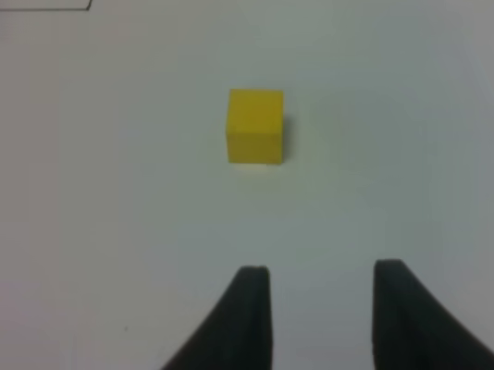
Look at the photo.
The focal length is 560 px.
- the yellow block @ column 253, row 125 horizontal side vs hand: Left
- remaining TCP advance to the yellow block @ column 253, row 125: 27.1 centimetres
